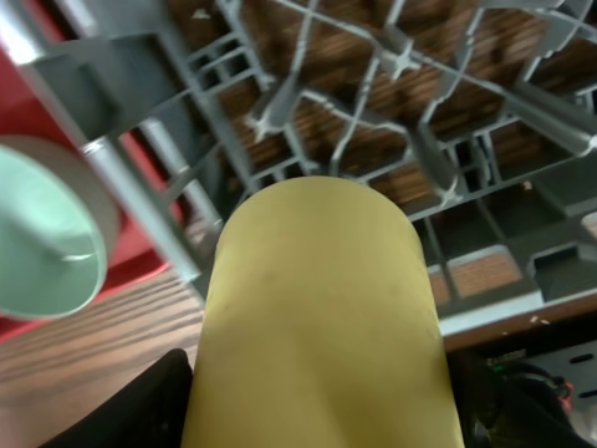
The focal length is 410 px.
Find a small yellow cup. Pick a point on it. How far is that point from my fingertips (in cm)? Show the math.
Where the fingertips would meet: at (322, 371), depth ≈ 9.5 cm
Small yellow cup: at (321, 286), depth ≈ 8.5 cm
Forward = object depth - fingertip depth = 8.5 - 9.5 = -1.0 cm
Right of the fingertips ≈ 0.0 cm
Down from the fingertips ≈ -2.1 cm
Straight-line distance = sqrt(forward^2 + right^2 + down^2) = sqrt((-1.0)^2 + 0.0^2 + (-2.1)^2) = 2.3 cm
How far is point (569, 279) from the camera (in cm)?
17.0
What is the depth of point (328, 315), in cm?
8.1
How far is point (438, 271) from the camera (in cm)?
20.1
